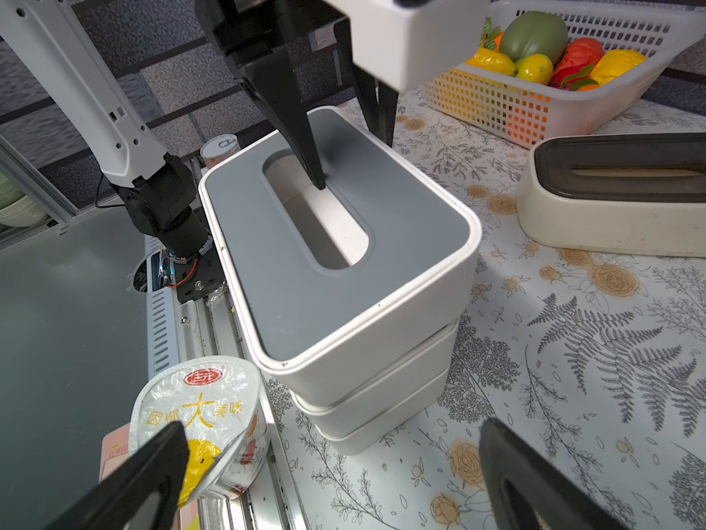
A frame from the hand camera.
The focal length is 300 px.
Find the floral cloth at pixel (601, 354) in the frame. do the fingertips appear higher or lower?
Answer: lower
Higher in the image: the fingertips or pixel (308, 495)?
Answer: the fingertips
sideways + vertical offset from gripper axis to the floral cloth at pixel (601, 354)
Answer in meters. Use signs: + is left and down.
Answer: [-0.247, 0.100]
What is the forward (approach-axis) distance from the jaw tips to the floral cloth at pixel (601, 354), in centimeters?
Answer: 15.0
